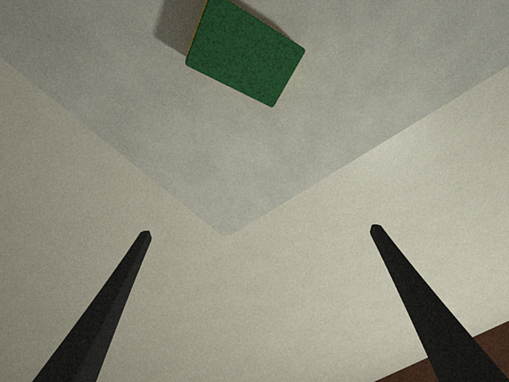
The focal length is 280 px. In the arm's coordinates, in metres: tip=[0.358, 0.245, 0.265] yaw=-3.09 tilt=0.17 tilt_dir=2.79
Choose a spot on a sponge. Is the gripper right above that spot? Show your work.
Sponge: at (242, 51)
Where the gripper would land: (224, 88)
Error right in the picture ≈ 0.017 m
Error up in the picture ≈ 0.039 m
Picture right, in the arm's axes = (cos(yaw), sin(yaw)) = (cos(-3.09), sin(-3.09)) = (-0.999, -0.052)
Picture up, in the arm's axes = (-sin(yaw), cos(yaw)) = (0.052, -0.999)
Move = error right × picture right + error up × picture up = 0.017 × (-0.999, -0.052) + 0.039 × (0.052, -0.999) = (-0.015, -0.040) m
Target = tip + move = (0.358, 0.245) + (-0.015, -0.040) = (0.343, 0.205) m
Distance to move = √((-0.015)² + (-0.040)²) = 0.043 m
Lined up (within 0.02 m)? 0.043 ≥ 0.02, so no
